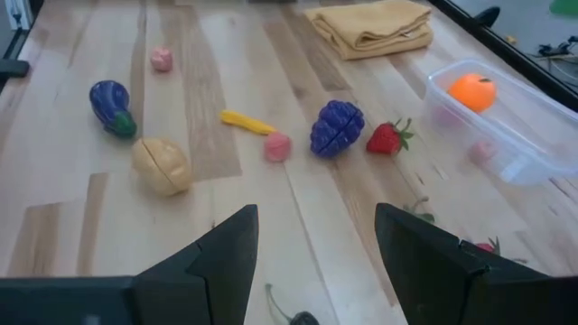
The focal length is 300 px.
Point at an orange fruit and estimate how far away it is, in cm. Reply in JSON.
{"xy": [472, 90], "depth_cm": 35.8}
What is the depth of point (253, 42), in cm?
44.5
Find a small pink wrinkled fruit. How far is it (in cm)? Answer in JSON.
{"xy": [161, 59], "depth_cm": 36.3}
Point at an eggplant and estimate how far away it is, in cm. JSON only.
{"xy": [109, 94], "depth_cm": 29.2}
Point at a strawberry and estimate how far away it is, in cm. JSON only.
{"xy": [386, 143], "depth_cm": 31.5}
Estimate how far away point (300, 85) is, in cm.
39.1
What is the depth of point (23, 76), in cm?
33.4
